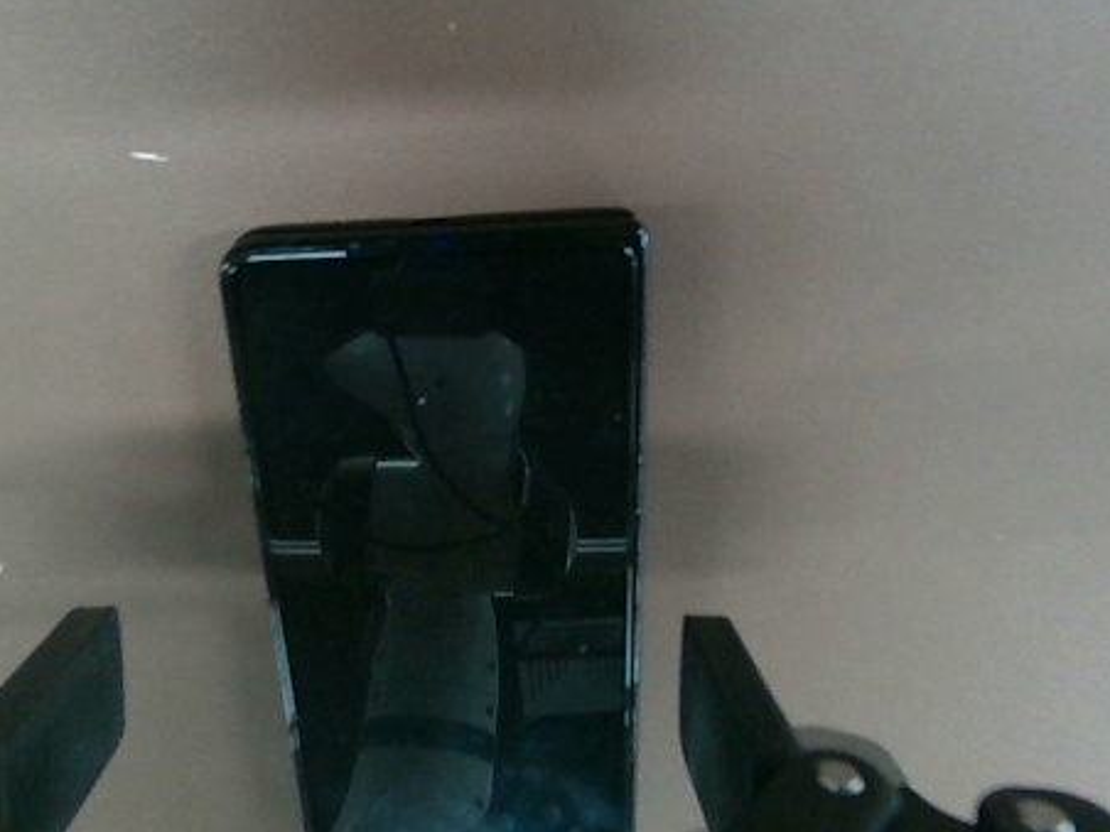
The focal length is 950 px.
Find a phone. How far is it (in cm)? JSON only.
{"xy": [435, 371], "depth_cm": 15.9}
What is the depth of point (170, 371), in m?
0.173
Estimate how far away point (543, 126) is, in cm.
15.8
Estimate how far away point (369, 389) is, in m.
0.160
